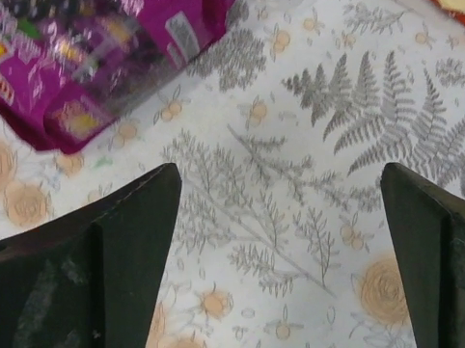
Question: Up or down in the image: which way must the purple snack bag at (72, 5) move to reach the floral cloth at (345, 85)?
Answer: down

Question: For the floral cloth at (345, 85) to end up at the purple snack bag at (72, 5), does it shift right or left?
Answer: left

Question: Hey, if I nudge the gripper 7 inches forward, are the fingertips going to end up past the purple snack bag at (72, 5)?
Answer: Yes.

